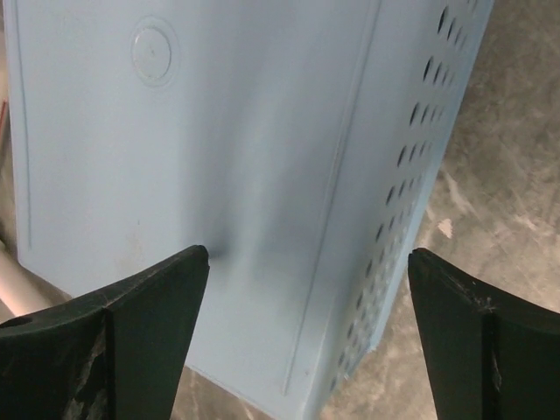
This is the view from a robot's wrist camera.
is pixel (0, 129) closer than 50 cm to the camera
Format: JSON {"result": true}
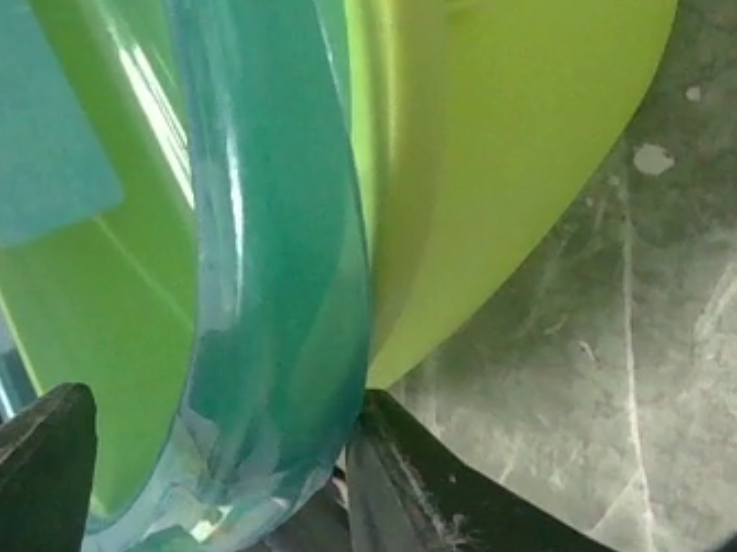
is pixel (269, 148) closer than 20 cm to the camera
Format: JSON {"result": true}
